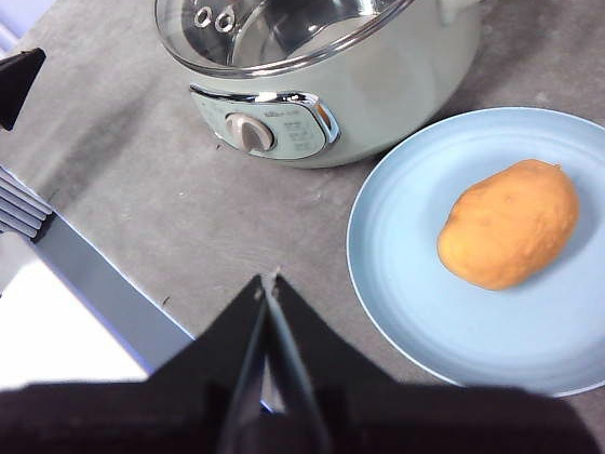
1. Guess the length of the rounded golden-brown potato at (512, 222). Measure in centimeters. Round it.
Roughly 9cm.
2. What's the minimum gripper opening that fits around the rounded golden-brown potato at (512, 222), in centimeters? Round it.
6cm wide.
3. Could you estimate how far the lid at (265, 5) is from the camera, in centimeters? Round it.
The camera is 47cm from the lid at (265, 5).
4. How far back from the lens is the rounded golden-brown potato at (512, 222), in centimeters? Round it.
Somewhere near 28cm.
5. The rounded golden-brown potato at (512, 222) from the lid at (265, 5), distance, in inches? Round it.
roughly 12in
